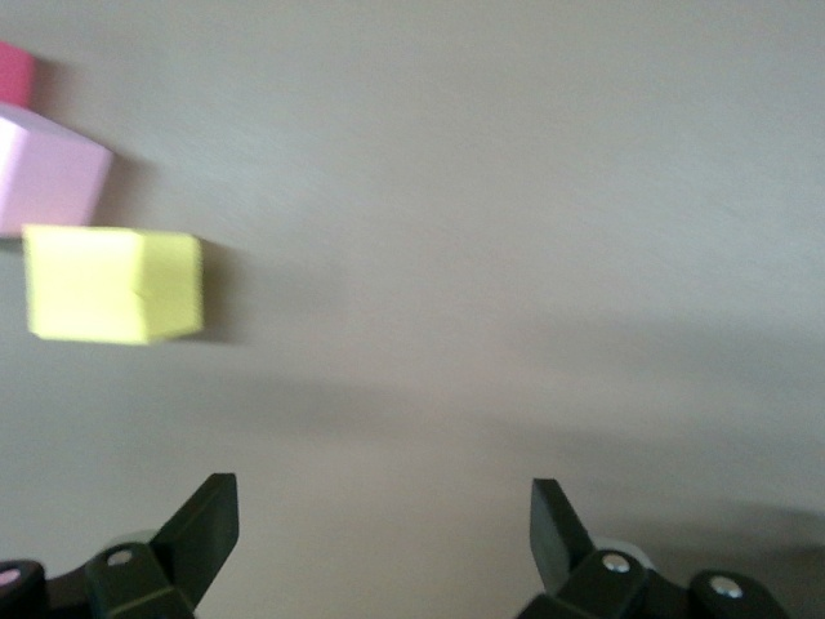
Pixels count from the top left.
The span of the yellow block seen at (105, 284) from edge to edge is 60 millimetres.
